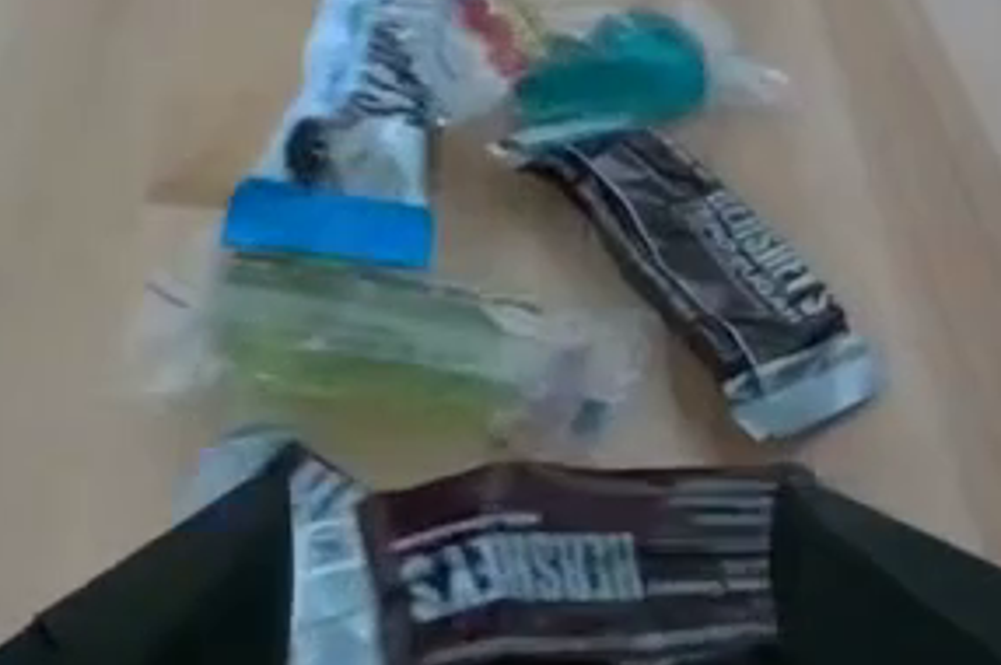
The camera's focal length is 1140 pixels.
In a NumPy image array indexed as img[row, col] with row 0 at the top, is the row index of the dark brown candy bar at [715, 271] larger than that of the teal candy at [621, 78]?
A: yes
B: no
A: yes
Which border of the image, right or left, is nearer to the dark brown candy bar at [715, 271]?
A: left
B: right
B: right
